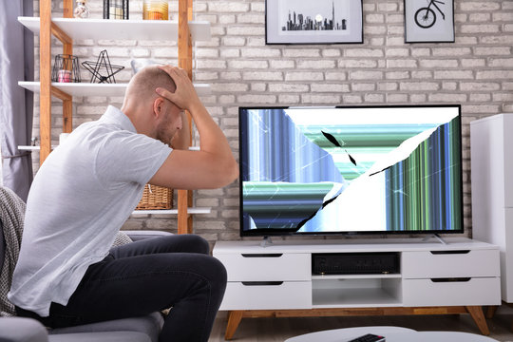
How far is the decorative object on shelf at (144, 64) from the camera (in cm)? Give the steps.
Opposite edges: (132, 73), (159, 62)
Actual size ≈ 16.8 cm
Apparent size = √((159 - 132)² + (73 - 62)²) = 29 px
Focal length ≈ 480 px
Distance from the camera = focal length · actual size / apparent size = 480 · 16.8 / 29 = 278.1 cm
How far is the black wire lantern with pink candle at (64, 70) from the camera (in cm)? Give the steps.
Opposite edges: (52, 68), (79, 68)
Actual size ≈ 17.6 cm
Apparent size = 79 - 52 = 27 px
Distance from the camera = focal length · actual size / apparent size = 480 · 17.6 / 27 = 312.9 cm
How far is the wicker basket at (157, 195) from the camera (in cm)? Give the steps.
Opposite edges: (136, 206), (173, 206)
Actual size ≈ 21.4 cm
Apparent size = 173 - 136 = 37 px
Distance from the camera = focal length · actual size / apparent size = 480 · 21.4 / 37 = 277.6 cm
